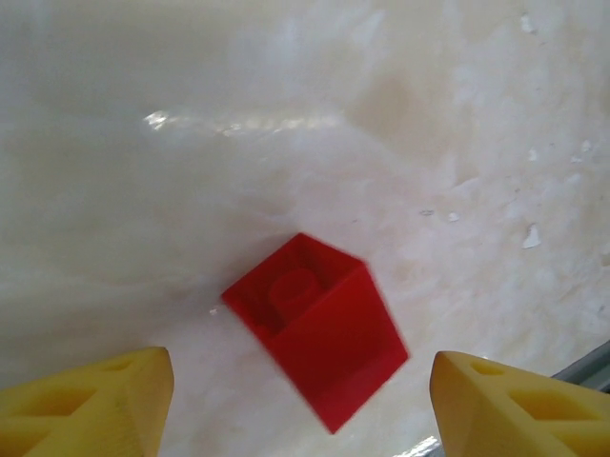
the red brick broader than 50 millimeters
Write 1 for yes and 0 for no.

0

What's the end-to-end length of the red brick in millimeters?

around 48 millimeters

camera to the red brick distance pls
Use millimeters.

around 89 millimeters

